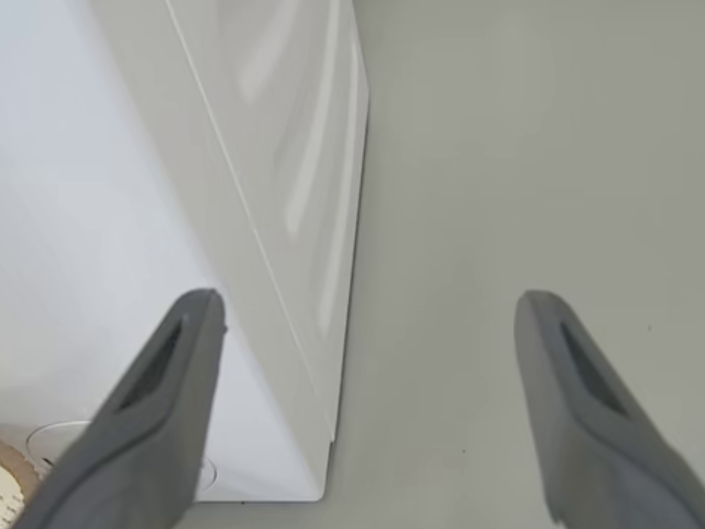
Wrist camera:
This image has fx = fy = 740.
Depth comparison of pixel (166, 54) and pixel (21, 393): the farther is pixel (21, 393).
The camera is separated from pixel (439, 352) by 536 mm.
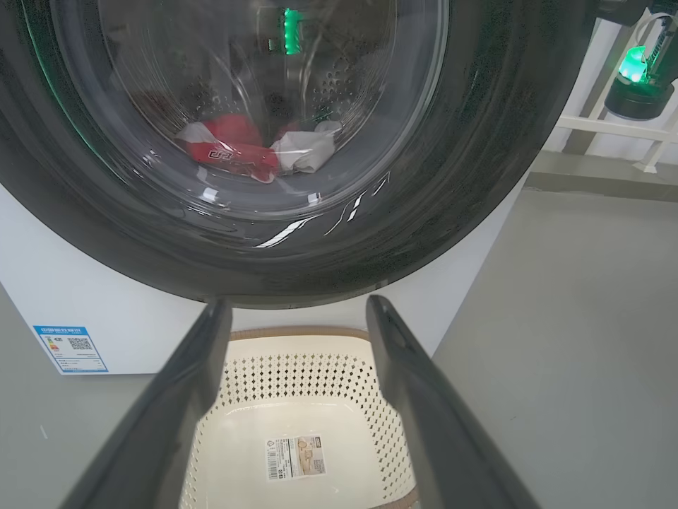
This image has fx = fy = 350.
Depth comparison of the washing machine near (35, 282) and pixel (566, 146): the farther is pixel (566, 146).
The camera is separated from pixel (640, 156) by 1357 mm.
